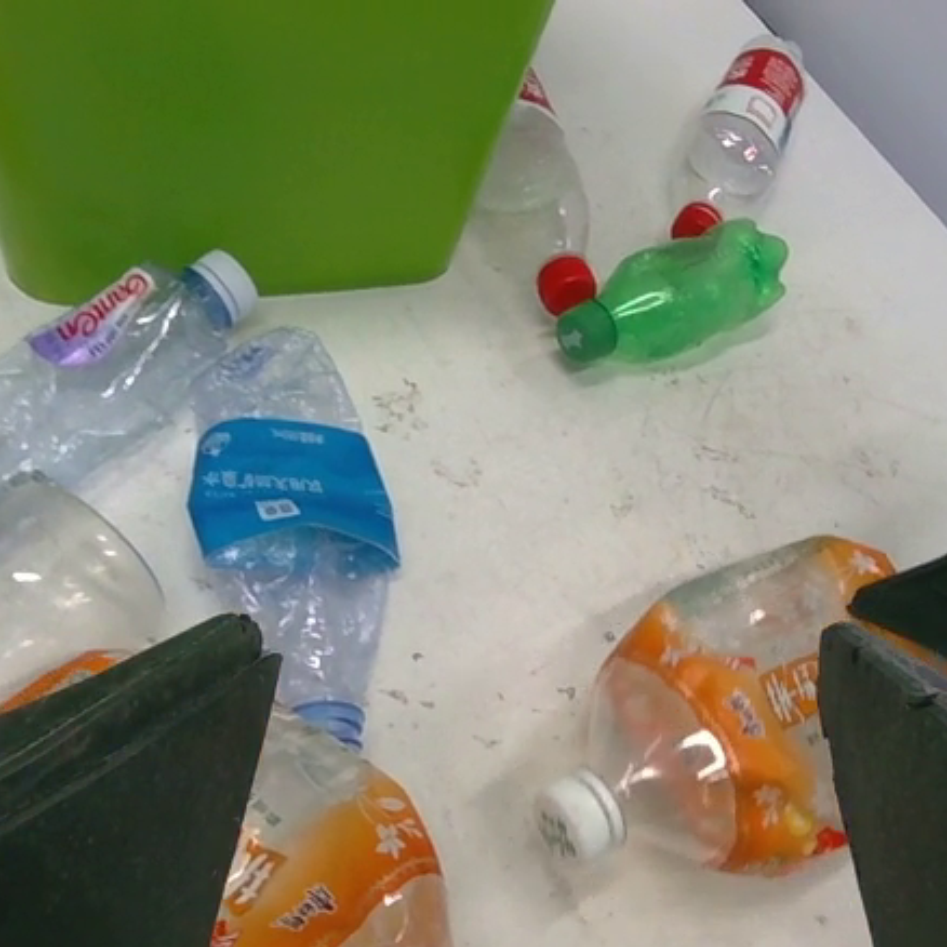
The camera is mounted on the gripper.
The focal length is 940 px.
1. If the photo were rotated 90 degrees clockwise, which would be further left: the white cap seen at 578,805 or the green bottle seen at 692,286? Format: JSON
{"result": "the white cap"}
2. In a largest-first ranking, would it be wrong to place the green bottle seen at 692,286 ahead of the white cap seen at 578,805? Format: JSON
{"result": "no"}
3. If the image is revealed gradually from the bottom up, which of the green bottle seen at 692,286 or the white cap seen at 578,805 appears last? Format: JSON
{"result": "the green bottle"}
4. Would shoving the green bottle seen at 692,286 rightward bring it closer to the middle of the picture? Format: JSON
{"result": "no"}
